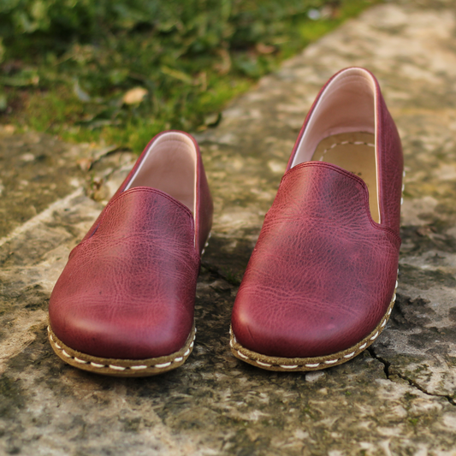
**What's the camera depth reading for the shoe insole at (353, 160)? Spell it out.**
Fifty-seven centimetres

**Please work out how wide the slip-on shoe at (328, 237) is. Spell it out.**
Eight centimetres

